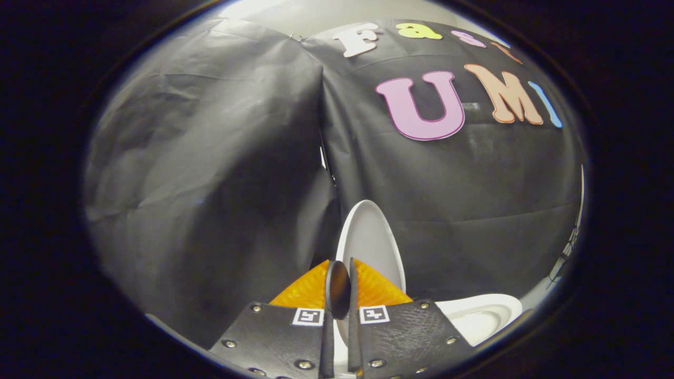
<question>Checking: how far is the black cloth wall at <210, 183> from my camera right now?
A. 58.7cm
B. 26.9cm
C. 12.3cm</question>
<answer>B</answer>
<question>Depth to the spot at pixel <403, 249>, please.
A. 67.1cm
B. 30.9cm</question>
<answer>A</answer>
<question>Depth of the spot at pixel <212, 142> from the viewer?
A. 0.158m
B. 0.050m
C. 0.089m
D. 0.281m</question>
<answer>D</answer>
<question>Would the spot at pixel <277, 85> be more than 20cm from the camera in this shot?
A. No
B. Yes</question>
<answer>B</answer>
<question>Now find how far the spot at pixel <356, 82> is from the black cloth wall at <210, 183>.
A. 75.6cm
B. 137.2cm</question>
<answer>A</answer>
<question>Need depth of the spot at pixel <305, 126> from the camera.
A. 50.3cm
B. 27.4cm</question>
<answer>A</answer>
